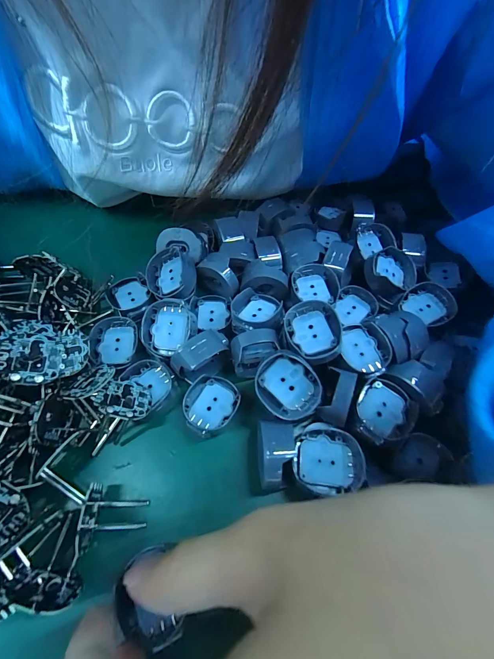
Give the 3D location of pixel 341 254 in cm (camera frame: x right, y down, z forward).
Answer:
(5.5, -4.3, 17.3)

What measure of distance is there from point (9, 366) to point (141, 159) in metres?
0.130

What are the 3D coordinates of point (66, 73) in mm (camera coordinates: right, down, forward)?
(-82, -117, 137)

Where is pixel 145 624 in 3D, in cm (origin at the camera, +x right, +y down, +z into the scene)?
(-3.6, 10.5, 11.0)

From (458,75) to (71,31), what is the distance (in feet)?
0.563

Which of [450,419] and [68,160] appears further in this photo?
[68,160]

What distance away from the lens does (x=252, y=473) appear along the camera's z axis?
142 millimetres

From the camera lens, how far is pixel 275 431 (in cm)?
12.7

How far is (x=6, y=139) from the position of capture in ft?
0.563

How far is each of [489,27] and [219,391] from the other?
18.9 centimetres

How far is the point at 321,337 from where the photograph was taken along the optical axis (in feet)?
0.462

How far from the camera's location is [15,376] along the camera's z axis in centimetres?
12.6

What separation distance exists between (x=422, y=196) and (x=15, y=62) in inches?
9.99

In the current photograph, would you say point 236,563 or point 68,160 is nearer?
point 236,563

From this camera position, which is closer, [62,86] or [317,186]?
[62,86]

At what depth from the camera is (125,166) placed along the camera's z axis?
17.4 cm

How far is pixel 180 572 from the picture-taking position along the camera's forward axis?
0.084 m

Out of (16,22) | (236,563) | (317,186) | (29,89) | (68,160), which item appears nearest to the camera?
(236,563)

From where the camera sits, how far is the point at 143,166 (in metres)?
0.179

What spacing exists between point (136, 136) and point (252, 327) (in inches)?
4.93

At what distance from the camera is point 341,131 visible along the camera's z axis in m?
0.156

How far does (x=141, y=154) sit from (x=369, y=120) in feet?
0.408

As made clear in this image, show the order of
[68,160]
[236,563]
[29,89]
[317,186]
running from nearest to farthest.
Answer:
[236,563]
[29,89]
[68,160]
[317,186]
